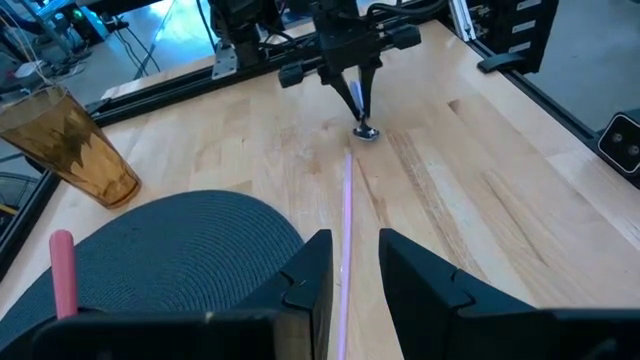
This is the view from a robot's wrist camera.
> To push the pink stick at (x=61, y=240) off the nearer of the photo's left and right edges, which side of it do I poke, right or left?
right
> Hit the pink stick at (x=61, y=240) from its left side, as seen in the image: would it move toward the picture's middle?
yes
